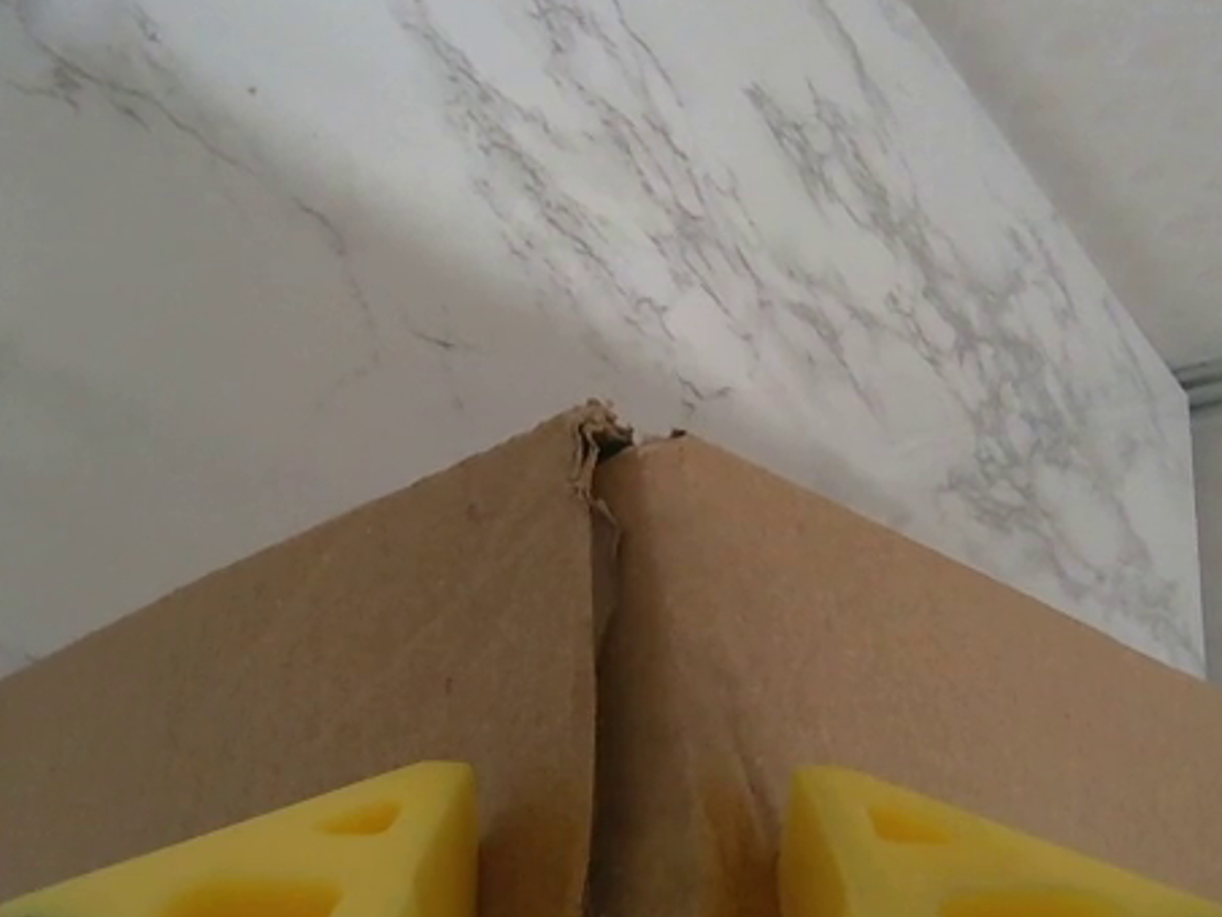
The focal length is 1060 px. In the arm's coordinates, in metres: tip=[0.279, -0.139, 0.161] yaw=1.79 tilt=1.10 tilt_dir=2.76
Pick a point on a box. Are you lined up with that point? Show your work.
Box: at (306, 664)
Spot straight below the gripper: (637, 825)
Offset right in the picture ≈ -0.007 m
Offset up in the picture ≈ 0.018 m
Picture right, in the arm's axes = (cos(yaw), sin(yaw)) = (cos(1.79), sin(1.79)) = (-0.217, 0.976)
Picture up, in the arm's axes = (-sin(yaw), cos(yaw)) = (-0.976, -0.217)
Move = offset right * picture right + offset up * picture up = -0.007 * (-0.217, 0.976) + 0.018 * (-0.976, -0.217) = (-0.016, -0.011) m
Goal = tip + move = (0.279, -0.139) + (-0.016, -0.011) = (0.263, -0.150) m
Length of the move = sqrt((-0.016)^2 + (-0.011)^2) = 0.019 m
Lined up (within 0.02 m)? 0.019 < 0.02, so yes
